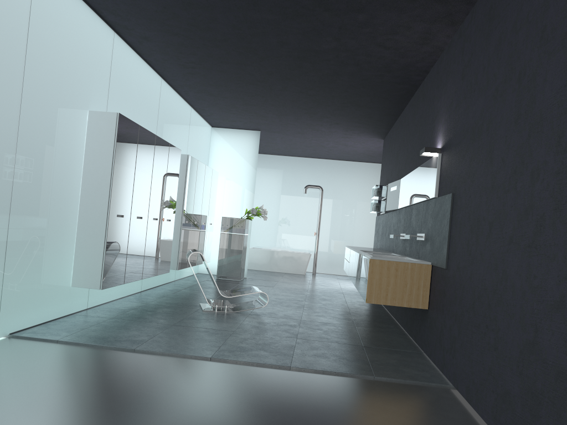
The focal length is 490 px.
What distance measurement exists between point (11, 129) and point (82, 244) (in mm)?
1841

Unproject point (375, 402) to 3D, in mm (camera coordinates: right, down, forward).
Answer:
(748, 1456, 3982)

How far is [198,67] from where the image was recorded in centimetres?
791

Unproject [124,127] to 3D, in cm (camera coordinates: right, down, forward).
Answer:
(-204, -124, 632)

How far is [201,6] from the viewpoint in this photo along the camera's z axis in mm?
5672

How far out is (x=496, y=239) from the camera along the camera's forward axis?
3788 millimetres

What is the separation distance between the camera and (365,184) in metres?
16.1

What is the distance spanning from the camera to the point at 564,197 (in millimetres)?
2787

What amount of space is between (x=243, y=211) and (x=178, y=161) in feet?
13.0

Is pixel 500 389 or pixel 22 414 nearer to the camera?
pixel 22 414

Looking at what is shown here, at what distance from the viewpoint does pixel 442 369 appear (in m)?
4.98

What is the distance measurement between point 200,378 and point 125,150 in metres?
3.47

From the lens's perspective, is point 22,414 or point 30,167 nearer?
point 22,414

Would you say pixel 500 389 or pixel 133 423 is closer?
pixel 133 423

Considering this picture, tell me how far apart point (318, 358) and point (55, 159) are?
3.64 meters

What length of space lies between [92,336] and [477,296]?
151 inches

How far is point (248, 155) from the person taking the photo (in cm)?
1253

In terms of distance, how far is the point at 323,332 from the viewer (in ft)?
21.3

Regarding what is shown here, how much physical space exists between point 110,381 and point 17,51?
3211 mm

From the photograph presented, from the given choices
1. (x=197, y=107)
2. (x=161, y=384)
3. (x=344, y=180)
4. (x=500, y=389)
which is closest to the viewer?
(x=500, y=389)

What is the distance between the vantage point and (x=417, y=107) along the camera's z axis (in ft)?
25.9

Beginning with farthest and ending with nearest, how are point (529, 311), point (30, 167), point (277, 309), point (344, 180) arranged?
point (344, 180)
point (277, 309)
point (30, 167)
point (529, 311)

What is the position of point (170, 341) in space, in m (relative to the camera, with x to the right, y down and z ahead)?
(-1.21, 1.27, 5.27)
